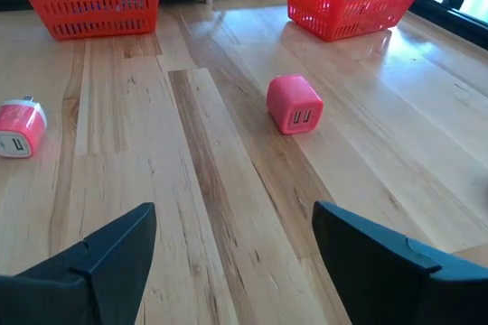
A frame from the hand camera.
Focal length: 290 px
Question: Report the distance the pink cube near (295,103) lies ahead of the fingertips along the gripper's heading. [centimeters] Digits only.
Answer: 13.2

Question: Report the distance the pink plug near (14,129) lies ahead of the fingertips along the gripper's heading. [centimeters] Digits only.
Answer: 10.1

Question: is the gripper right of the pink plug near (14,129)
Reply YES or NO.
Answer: YES

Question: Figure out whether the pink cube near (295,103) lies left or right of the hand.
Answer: right

